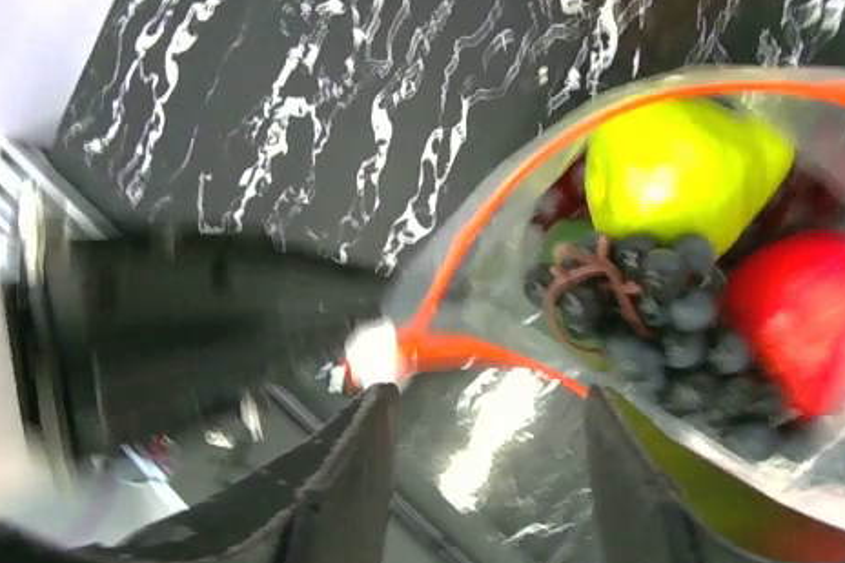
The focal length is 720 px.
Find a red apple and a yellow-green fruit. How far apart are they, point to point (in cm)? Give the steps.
Red apple: pixel (809, 317), depth ≈ 28.7 cm
Yellow-green fruit: pixel (682, 170), depth ≈ 27.6 cm
Difference across the image ≈ 7.9 cm
Depth difference = 28.7 − 27.6 = 1.1 cm
Straight-line distance = √(difference across the image² + depth difference²) = √(7.9² + 1.1²) = 8.0 cm
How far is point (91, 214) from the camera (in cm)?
62.7
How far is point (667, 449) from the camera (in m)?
0.11
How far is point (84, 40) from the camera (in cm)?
64.0
